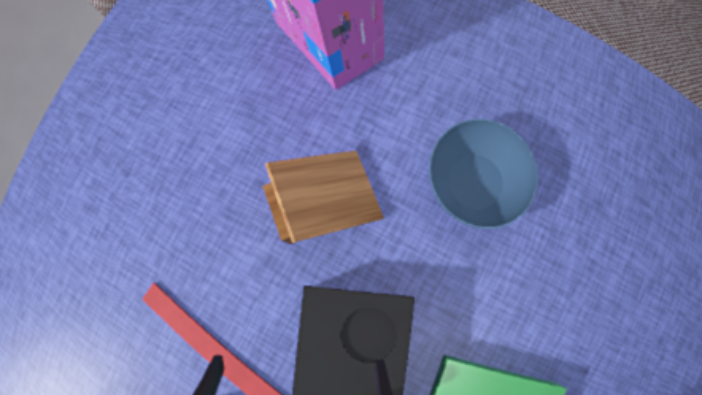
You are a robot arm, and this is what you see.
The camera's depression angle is 77 degrees.
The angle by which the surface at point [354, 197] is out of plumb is 53 degrees.
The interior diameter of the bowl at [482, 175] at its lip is 87 mm.
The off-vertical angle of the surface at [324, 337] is 90 degrees.
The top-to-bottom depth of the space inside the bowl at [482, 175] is 31 mm.
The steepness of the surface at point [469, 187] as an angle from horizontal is 0 degrees.
